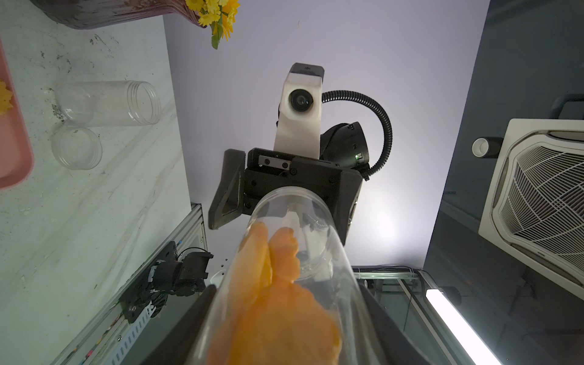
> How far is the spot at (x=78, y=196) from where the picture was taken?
33.8 centimetres
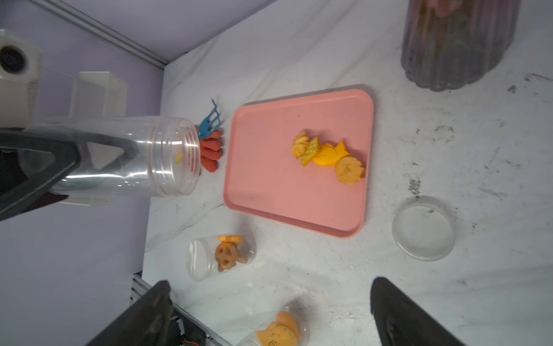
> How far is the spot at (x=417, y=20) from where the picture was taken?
20.8 centimetres
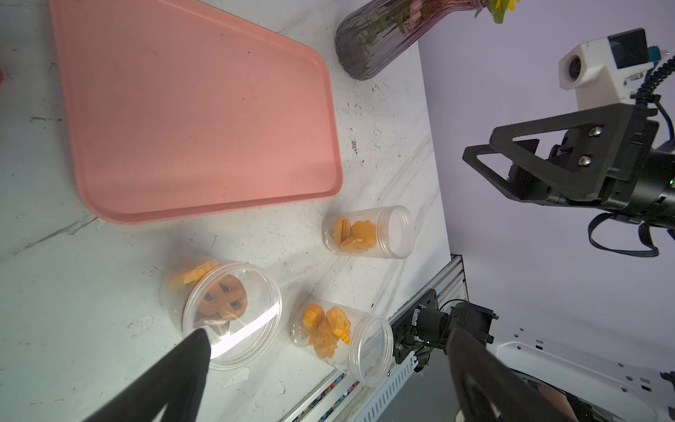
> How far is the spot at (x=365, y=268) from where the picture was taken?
44.0 centimetres
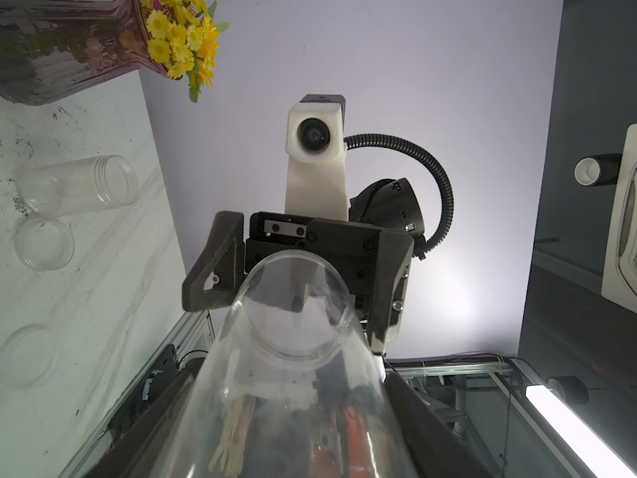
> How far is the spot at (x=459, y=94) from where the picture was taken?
66.6 centimetres
